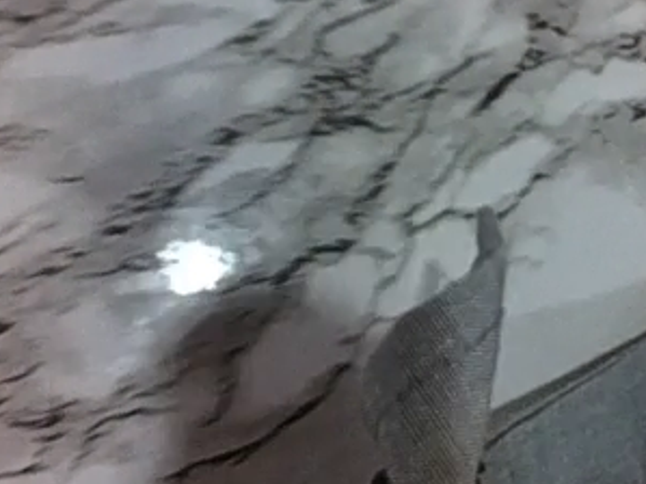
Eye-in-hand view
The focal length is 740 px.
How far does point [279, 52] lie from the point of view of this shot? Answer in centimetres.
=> 13.6 cm.
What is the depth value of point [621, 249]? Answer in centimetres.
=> 13.9 cm.
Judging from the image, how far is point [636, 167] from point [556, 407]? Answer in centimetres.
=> 5.3 cm.
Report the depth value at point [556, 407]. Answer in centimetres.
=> 12.8 cm.
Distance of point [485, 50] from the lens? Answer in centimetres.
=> 14.1 cm.
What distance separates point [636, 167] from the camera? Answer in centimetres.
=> 14.2 cm.
